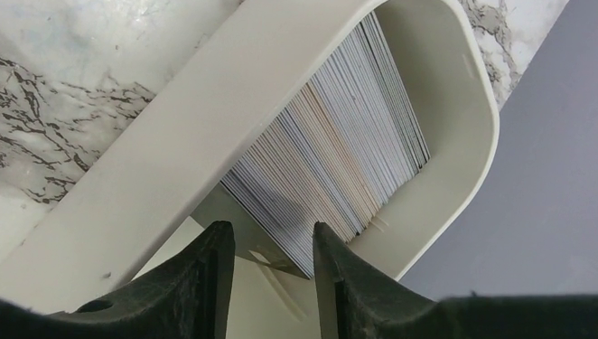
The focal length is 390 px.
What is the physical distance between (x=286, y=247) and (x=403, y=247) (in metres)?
0.049

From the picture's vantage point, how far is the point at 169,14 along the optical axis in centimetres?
15.1

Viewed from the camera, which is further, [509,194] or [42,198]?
[509,194]

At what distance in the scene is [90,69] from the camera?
14.4cm

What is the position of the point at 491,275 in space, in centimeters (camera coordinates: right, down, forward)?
(14.6, 8.0, 29.8)

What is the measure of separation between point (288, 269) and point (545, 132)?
0.235m

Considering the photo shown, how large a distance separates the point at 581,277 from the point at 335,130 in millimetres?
224

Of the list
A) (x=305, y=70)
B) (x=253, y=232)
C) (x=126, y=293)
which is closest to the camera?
(x=126, y=293)

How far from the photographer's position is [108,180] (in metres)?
0.137

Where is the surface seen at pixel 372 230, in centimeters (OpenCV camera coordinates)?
(3.3, 2.7, 17.8)

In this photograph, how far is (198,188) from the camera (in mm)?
102

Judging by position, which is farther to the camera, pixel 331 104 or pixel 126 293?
pixel 331 104

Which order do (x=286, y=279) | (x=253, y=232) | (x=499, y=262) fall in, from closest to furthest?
(x=253, y=232), (x=286, y=279), (x=499, y=262)

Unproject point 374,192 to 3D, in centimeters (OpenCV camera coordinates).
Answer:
(3.3, 1.0, 17.3)

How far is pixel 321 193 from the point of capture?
15.8 centimetres

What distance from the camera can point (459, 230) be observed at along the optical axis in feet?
1.063

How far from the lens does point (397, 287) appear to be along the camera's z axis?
3.26 inches

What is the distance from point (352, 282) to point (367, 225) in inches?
3.82

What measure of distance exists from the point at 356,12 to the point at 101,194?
102mm

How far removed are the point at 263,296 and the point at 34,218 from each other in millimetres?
104

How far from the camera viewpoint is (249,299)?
0.612 feet

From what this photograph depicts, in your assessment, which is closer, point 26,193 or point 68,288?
point 68,288

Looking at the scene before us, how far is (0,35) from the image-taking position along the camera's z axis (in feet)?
0.416
